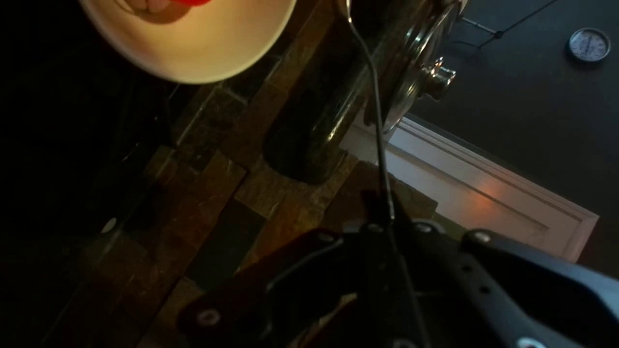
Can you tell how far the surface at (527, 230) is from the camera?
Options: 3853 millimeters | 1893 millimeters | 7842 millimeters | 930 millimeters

1893 millimeters

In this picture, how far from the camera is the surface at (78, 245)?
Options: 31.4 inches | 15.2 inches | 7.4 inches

15.2 inches

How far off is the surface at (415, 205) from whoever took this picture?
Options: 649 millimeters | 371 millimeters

371 millimeters

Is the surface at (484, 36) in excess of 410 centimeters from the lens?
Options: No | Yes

No

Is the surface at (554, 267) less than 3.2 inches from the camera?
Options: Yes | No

No

